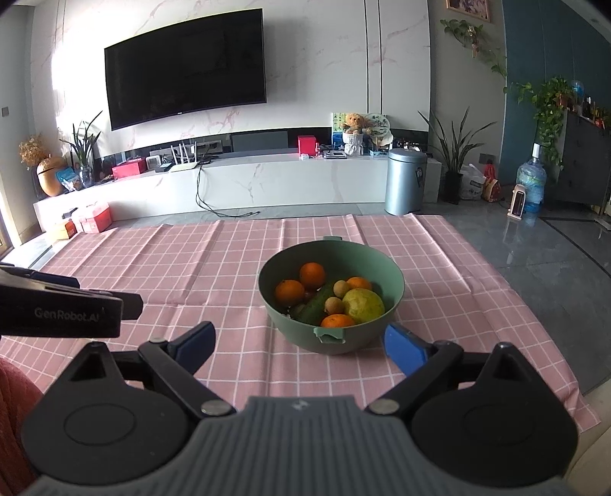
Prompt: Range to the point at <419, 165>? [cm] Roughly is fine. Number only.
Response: 151

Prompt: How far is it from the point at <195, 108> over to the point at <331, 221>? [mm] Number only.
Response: 1524

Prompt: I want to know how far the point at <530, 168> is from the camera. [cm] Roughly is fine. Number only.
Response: 166

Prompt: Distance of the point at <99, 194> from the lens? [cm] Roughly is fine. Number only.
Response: 174

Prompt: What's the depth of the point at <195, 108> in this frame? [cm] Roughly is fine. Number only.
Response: 164

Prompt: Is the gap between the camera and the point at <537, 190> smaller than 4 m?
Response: yes

